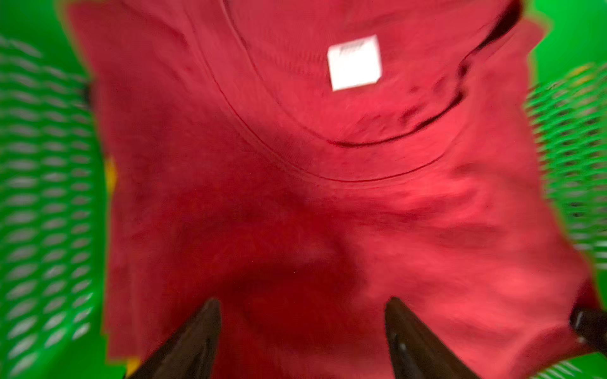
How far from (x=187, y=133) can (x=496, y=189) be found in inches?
7.44

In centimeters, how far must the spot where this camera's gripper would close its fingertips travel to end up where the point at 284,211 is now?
5.0

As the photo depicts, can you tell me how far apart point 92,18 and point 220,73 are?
6.2cm

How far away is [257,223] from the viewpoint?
125mm

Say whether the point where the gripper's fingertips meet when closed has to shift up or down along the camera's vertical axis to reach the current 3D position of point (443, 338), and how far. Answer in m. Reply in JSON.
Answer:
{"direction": "down", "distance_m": 0.029}

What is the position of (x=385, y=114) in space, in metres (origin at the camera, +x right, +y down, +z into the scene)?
(0.050, -0.041, 0.127)

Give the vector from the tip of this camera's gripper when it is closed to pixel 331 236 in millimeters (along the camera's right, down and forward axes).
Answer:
(18, -23, 33)

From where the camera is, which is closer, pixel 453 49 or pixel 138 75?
pixel 138 75

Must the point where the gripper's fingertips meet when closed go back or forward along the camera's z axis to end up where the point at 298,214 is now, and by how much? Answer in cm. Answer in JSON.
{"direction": "forward", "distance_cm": 3.3}

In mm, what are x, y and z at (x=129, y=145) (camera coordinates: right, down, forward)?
(-89, -20, 110)

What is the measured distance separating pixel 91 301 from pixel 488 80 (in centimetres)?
27.1

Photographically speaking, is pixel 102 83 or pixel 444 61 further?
pixel 444 61

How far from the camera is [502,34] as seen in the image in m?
0.139

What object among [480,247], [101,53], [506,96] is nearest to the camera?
[101,53]

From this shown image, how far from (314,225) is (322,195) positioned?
1.8 centimetres

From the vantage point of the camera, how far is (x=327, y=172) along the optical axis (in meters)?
0.130

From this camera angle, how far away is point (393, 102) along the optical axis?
126 mm

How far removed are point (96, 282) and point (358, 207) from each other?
5.98 inches

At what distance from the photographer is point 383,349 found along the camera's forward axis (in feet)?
0.382

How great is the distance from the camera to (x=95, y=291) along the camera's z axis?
0.375 feet

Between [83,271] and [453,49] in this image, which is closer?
[83,271]

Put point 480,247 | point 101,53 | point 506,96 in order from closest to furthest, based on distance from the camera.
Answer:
point 101,53, point 480,247, point 506,96

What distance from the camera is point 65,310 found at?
0.335 ft

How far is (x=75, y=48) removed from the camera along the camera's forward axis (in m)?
0.107

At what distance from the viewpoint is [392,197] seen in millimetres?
130

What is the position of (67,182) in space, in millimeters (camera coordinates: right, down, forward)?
(-119, -2, 108)

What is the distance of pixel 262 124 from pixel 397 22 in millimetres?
94
